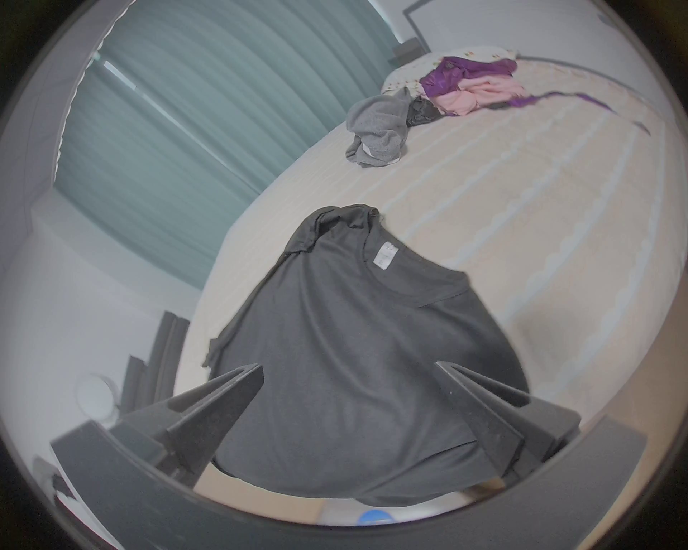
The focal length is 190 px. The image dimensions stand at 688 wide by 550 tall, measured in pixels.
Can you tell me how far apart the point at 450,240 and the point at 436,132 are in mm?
308

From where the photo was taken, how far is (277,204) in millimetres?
712

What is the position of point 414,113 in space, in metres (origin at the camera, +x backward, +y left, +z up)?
(-0.375, -0.186, 0.428)

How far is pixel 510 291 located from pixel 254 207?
125.9 cm

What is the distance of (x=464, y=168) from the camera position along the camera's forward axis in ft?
0.749

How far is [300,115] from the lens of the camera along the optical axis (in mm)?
1105

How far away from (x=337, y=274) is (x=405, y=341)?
0.464ft

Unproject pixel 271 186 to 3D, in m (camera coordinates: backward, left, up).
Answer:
(-1.117, 0.480, 0.594)

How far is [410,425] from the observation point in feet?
0.400

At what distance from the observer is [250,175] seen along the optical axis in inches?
53.19

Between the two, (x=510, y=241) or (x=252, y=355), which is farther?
(x=252, y=355)

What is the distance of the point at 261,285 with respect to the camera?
40.8 centimetres

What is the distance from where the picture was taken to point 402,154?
0.346 m

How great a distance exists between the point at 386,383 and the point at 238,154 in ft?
5.683

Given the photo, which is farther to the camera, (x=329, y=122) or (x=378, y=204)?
(x=329, y=122)

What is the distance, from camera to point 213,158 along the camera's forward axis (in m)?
1.158

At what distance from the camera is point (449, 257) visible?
18.8 centimetres

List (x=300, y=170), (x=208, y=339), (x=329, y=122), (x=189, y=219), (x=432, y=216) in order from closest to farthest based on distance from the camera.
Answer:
(x=432, y=216) → (x=208, y=339) → (x=300, y=170) → (x=329, y=122) → (x=189, y=219)

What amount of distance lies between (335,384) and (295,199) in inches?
22.87

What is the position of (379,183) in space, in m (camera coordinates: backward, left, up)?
(-0.336, -0.070, 0.179)

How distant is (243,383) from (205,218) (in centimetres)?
202.5

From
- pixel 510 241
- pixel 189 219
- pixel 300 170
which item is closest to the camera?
pixel 510 241
